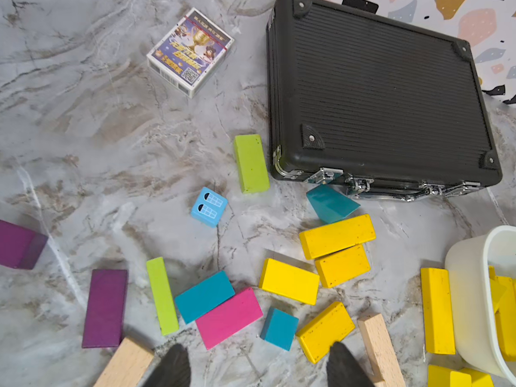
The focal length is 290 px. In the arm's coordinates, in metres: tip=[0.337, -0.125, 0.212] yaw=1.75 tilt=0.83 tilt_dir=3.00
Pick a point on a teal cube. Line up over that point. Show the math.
Teal cube: pixel (280, 327)
Spot straight below the gripper: (196, 316)
Error right in the picture ≈ 0.084 m
Error up in the picture ≈ -0.012 m
Picture right, in the arm's axes = (cos(yaw), sin(yaw)) = (cos(1.75), sin(1.75)) = (-0.178, 0.984)
Picture up, in the arm's axes = (-sin(yaw), cos(yaw)) = (-0.984, -0.178)
Move = error right × picture right + error up × picture up = 0.084 × (-0.178, 0.984) + (-0.012) × (-0.984, -0.178) = (-0.003, 0.085) m
Goal = tip + move = (0.337, -0.125) + (-0.003, 0.085) = (0.334, -0.040) m
Distance to move = √((-0.003)² + 0.085²) = 0.085 m
Already lined up (within 0.02 m)? 0.085 ≥ 0.02, so no
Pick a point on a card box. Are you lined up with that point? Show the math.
Card box: pixel (189, 50)
Spot straight below the gripper: (196, 316)
Error right in the picture ≈ -0.022 m
Error up in the picture ≈ 0.264 m
Picture right, in the arm's axes = (cos(yaw), sin(yaw)) = (cos(1.75), sin(1.75)) = (-0.178, 0.984)
Picture up, in the arm's axes = (-sin(yaw), cos(yaw)) = (-0.984, -0.178)
Move = error right × picture right + error up × picture up = -0.022 × (-0.178, 0.984) + 0.264 × (-0.984, -0.178) = (-0.256, -0.069) m
Goal = tip + move = (0.337, -0.125) + (-0.256, -0.069) = (0.081, -0.194) m
Distance to move = √((-0.256)² + (-0.069)²) = 0.265 m
Lined up (within 0.02 m)? 0.265 ≥ 0.02, so no
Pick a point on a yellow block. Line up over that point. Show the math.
Yellow block: pixel (325, 330)
Spot straight below the gripper: (196, 316)
Error right in the picture ≈ 0.134 m
Error up in the picture ≈ -0.016 m
Picture right, in the arm's axes = (cos(yaw), sin(yaw)) = (cos(1.75), sin(1.75)) = (-0.178, 0.984)
Picture up, in the arm's axes = (-sin(yaw), cos(yaw)) = (-0.984, -0.178)
Move = error right × picture right + error up × picture up = 0.134 × (-0.178, 0.984) + (-0.016) × (-0.984, -0.178) = (-0.008, 0.135) m
Goal = tip + move = (0.337, -0.125) + (-0.008, 0.135) = (0.329, 0.010) m
Distance to move = √((-0.008)² + 0.135²) = 0.135 m
Already lined up (within 0.02 m)? 0.135 ≥ 0.02, so no
